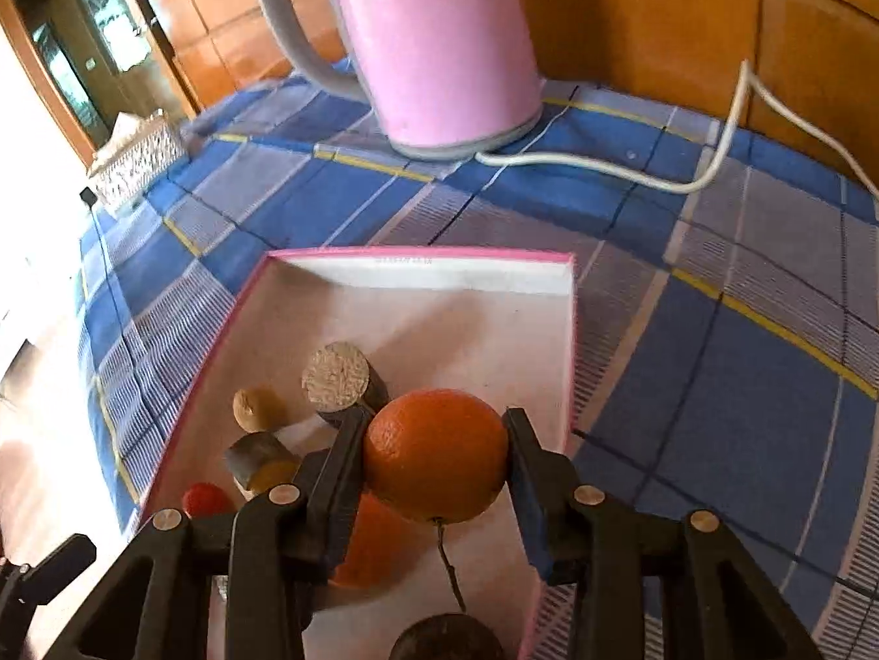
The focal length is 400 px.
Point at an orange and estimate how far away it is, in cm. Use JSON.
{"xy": [436, 446], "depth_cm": 9.4}
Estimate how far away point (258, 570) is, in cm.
5.4
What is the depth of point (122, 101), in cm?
265.0
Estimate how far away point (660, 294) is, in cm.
19.0
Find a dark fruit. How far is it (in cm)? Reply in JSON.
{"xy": [447, 643], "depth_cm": 10.1}
